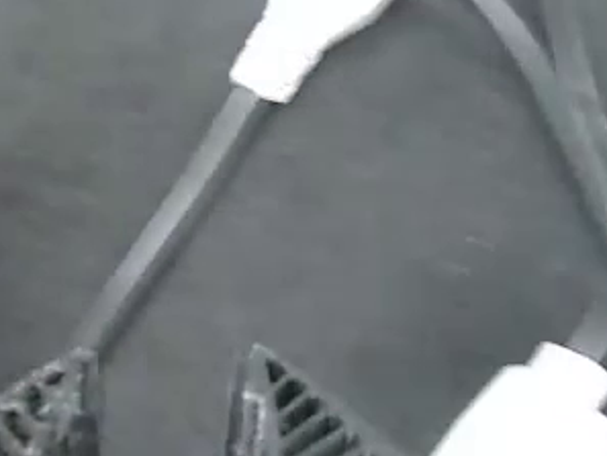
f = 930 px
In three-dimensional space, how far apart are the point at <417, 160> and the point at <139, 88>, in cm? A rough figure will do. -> My estimate is 6 centimeters.
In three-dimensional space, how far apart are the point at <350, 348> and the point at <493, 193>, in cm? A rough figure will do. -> My estimate is 4 centimeters.
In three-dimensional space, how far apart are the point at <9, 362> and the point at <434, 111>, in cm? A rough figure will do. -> My estimate is 11 centimeters.
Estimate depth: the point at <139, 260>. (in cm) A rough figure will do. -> I'd say 20 centimeters.
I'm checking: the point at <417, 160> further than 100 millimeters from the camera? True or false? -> True.
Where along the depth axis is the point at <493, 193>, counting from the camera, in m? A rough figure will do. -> It's roughly 0.20 meters from the lens.
